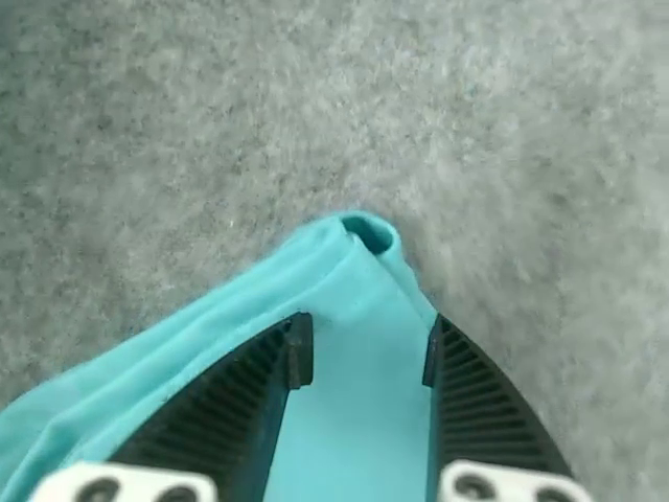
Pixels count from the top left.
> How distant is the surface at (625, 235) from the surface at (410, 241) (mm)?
Measured point to point, the surface at (410, 241) and the surface at (625, 235) are 83 mm apart.
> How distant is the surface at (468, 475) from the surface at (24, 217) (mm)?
Measured point to point, the surface at (24, 217) and the surface at (468, 475) are 145 mm apart.
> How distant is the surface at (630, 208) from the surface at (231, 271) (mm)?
Measured point to point, the surface at (231, 271) and the surface at (630, 208) are 146 mm apart.
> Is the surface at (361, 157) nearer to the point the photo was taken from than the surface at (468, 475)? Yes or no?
No.
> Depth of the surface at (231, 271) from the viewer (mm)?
From the lens, the surface at (231, 271) is about 156 mm away.
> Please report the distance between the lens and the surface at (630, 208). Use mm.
From where the picture was taken, the surface at (630, 208) is about 174 mm away.
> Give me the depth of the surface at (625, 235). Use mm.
The distance between the lens and the surface at (625, 235) is 176 mm.
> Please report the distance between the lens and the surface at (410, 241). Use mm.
The surface at (410, 241) is at a depth of 164 mm.
